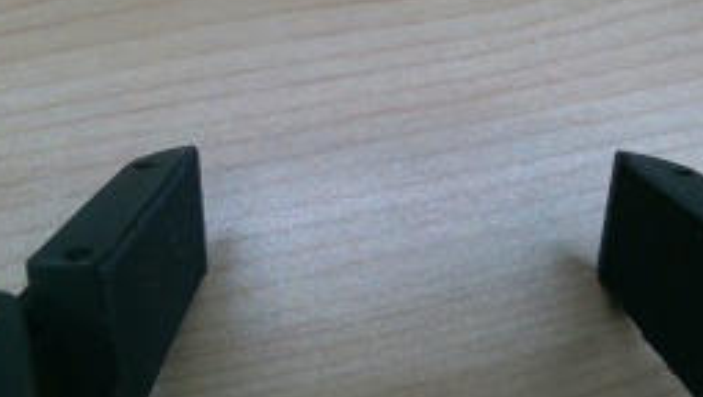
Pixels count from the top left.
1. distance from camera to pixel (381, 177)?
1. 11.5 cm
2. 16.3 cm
1.
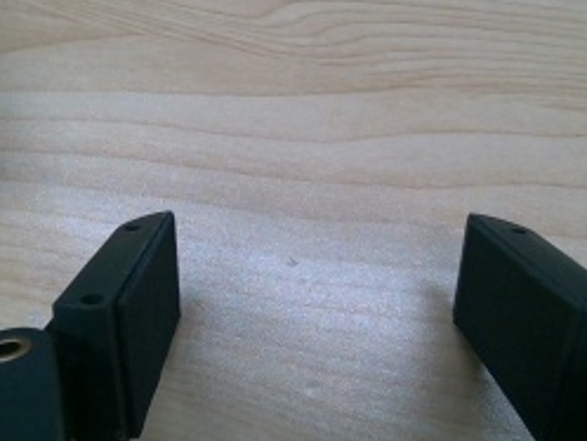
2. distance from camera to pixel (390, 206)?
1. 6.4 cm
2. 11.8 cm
2.
